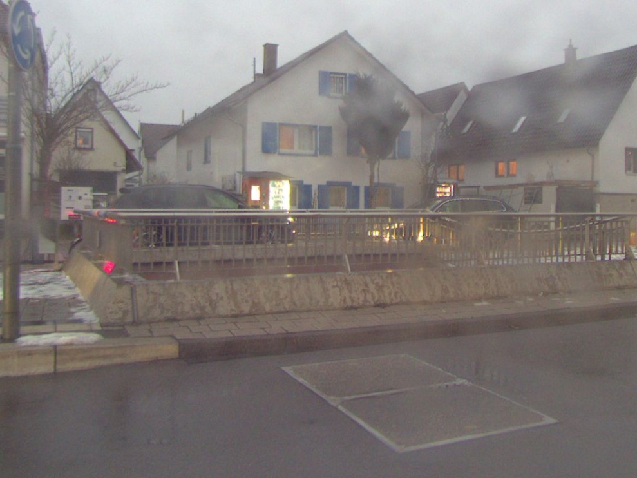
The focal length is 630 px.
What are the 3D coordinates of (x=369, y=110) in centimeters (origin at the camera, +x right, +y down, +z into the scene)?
(193, -467, 2367)

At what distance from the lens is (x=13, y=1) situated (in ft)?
17.3

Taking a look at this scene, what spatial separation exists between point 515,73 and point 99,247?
37315 millimetres

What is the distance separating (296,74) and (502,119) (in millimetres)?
17924

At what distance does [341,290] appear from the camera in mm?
7251

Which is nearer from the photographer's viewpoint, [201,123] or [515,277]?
[515,277]

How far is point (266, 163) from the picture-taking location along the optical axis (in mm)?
24750

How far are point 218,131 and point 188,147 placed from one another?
5433 millimetres

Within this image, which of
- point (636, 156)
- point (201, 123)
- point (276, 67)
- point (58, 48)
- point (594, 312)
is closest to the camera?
point (594, 312)

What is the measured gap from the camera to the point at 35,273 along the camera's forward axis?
32.4 ft

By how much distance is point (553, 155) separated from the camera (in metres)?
33.4

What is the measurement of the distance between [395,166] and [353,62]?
4566 millimetres

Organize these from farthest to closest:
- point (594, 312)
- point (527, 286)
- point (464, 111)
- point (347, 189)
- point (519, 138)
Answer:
1. point (464, 111)
2. point (519, 138)
3. point (347, 189)
4. point (527, 286)
5. point (594, 312)

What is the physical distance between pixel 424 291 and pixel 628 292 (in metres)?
3.11

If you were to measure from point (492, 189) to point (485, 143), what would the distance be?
5.81 m

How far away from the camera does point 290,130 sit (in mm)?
25373

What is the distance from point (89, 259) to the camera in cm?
889

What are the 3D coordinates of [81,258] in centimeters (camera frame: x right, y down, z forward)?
(-397, 29, 1067)

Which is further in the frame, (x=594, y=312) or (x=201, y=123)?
(x=201, y=123)

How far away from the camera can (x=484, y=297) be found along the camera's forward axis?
25.8 ft

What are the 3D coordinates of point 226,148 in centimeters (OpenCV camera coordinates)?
(-388, -369, 2658)

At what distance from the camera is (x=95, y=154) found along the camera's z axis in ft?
117

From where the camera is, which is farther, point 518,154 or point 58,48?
point 518,154
